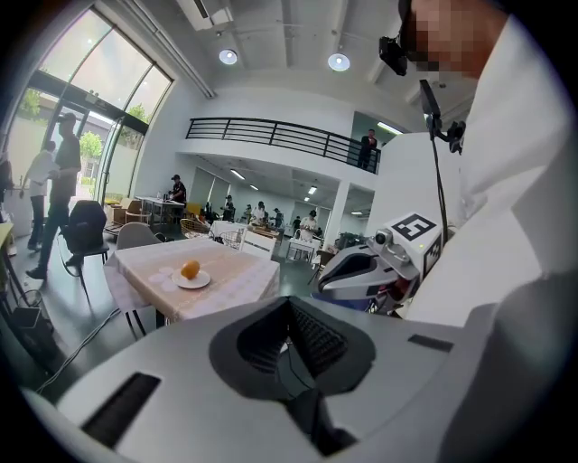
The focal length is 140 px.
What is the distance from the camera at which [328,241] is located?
355.5 centimetres

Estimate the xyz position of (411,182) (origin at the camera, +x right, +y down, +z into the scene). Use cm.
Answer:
(235.0, -94.2, 206.4)

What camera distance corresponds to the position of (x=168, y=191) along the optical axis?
3.672 meters

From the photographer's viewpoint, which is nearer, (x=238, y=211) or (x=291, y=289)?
(x=291, y=289)

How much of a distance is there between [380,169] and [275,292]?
4026mm

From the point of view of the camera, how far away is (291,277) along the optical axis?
2.703 m

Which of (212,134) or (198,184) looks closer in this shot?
(212,134)

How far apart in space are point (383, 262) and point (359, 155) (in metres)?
4.443

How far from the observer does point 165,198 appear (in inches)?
112.42

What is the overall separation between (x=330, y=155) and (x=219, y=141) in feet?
10.890

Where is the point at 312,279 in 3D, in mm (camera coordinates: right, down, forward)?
(423, 970, 2578)

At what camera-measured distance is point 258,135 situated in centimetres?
345.6

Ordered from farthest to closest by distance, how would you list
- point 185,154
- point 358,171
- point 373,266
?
point 185,154, point 358,171, point 373,266

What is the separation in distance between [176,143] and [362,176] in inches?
232.56

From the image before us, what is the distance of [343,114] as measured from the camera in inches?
130.90

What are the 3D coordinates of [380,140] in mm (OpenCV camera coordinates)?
(3216, -3214, 3835)

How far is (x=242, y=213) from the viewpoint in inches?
251.68

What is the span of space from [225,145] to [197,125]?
1.702 m

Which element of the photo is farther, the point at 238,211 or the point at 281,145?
the point at 238,211

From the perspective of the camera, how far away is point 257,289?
577mm

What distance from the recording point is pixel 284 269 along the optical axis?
118.28 inches

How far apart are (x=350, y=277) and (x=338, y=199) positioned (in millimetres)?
3600

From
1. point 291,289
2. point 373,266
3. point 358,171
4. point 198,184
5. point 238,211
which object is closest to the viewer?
point 373,266
